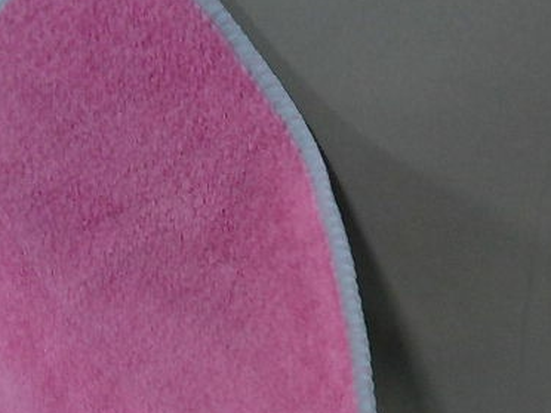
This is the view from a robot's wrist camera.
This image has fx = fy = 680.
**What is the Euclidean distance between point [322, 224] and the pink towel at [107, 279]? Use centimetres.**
Best guess: 8.0 centimetres.

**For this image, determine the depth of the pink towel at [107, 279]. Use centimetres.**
Depth: 24.1 centimetres.

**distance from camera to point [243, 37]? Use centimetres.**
22.1 centimetres or so.

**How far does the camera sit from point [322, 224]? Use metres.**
I'd say 0.213 metres.

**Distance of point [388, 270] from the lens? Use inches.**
8.7 inches.

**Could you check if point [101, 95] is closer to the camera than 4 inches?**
no

